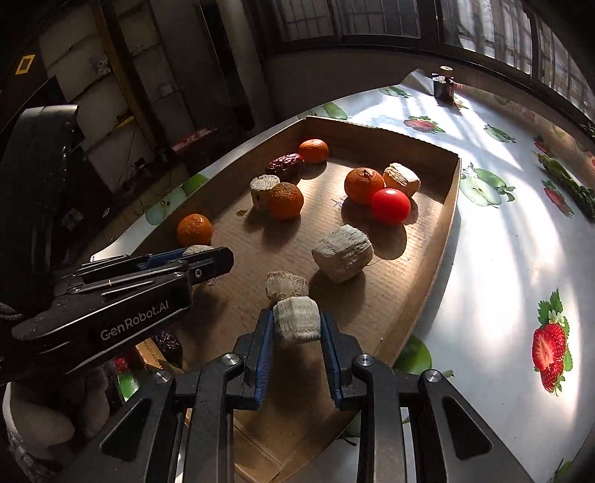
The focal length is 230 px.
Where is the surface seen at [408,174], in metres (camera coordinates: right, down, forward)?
(0.102, -0.073, 0.175)

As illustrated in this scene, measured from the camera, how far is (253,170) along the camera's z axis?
24.1cm

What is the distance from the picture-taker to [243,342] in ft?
0.301

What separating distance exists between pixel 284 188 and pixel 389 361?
0.148m

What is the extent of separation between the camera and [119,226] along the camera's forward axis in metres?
1.256

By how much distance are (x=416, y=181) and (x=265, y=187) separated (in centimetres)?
13.6

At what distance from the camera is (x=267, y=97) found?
60.91 inches

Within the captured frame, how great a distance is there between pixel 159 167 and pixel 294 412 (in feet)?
5.698

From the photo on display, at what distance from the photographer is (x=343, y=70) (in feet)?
3.558

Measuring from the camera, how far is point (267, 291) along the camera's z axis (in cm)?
13.7

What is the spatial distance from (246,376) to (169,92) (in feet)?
6.456

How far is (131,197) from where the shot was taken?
1253mm

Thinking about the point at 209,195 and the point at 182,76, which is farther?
the point at 182,76

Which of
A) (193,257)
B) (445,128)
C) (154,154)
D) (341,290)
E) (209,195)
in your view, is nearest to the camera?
(193,257)

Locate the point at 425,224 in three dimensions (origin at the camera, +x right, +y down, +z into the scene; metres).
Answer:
(0.113, -0.027, 0.171)

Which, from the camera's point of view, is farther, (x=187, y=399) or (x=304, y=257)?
(x=304, y=257)

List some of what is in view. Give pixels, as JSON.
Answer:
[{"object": "fruit-printed worktop", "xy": [495, 238]}]

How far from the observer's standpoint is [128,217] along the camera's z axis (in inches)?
50.12
